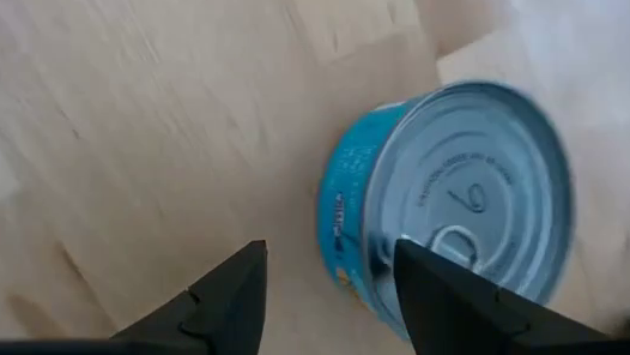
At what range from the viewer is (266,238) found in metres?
0.125

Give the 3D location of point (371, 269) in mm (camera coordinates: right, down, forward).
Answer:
(16, 26, 110)

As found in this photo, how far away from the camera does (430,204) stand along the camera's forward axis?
0.118 meters

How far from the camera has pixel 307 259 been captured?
0.131m

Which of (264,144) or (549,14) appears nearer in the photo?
(264,144)

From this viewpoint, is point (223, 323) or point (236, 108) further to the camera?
point (236, 108)

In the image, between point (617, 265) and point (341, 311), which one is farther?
point (617, 265)

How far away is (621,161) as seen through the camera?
20.3cm

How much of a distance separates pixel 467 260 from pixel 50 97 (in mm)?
128

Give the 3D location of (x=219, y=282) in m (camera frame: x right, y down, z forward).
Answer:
(-0.019, 0.021, 0.076)

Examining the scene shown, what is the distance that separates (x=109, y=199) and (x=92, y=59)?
0.037 metres

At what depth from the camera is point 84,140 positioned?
10.0 centimetres

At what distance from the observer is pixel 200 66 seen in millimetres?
112

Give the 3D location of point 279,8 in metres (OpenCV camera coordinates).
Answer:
(-0.011, -0.053, 0.122)

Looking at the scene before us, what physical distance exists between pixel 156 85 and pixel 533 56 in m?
0.155

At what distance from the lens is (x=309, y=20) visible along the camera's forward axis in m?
0.127

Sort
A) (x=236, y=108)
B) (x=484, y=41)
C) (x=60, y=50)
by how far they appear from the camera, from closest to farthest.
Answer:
1. (x=60, y=50)
2. (x=236, y=108)
3. (x=484, y=41)

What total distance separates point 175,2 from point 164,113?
0.102 feet

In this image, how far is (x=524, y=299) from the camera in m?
0.071

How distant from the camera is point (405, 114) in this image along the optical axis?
0.111 meters

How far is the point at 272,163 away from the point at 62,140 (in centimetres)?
5.8

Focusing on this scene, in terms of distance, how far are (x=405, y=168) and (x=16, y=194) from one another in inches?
4.09

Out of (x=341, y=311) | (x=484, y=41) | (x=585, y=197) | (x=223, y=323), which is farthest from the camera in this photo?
(x=585, y=197)
